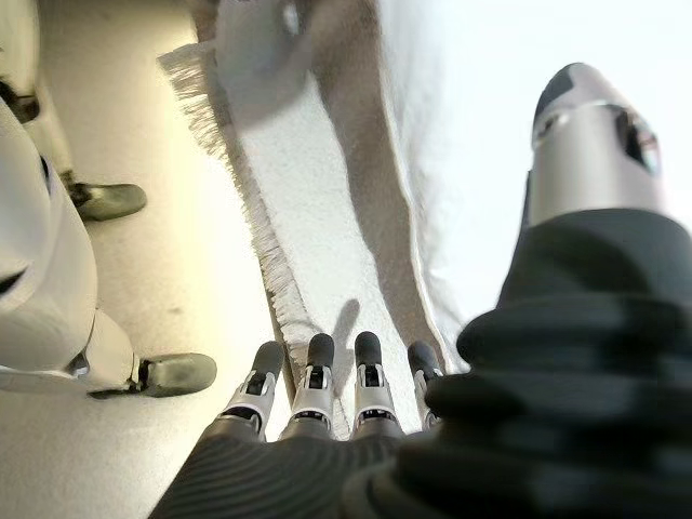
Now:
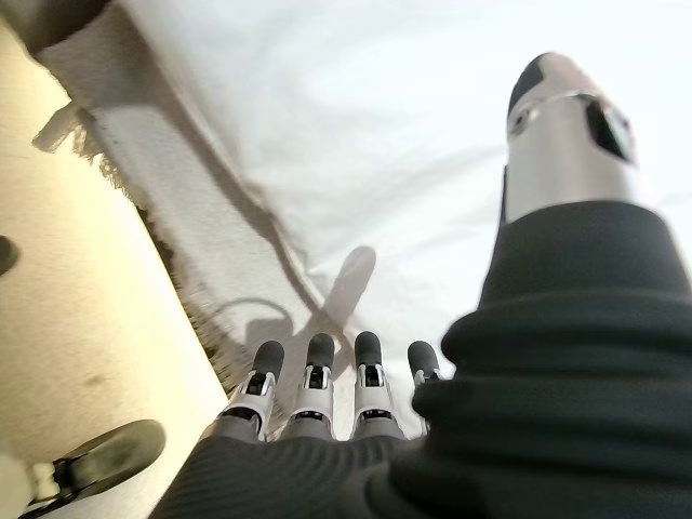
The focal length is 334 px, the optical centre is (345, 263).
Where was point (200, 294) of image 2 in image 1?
[280, 255]
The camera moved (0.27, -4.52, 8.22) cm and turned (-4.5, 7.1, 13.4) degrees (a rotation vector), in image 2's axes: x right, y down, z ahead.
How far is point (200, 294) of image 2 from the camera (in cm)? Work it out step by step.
In image 1: (280, 255)
Lens distortion: small
Without the rotation = (280, 255) rotated by (4.5, -7.1, -13.4) degrees = (233, 249)
Shift in y = 249 - 294 = -45 px
Pixels from centre = 249 - 263 = -14 px
Depth = (focal length × move down - pixels from centre × move ahead) / shift = (334 × (-4.52) - (-14) × 8.22) / (-45) = (-1509.68 - (-115.08)) / (-45) = -1394.6 / (-45) = 31.0 cm
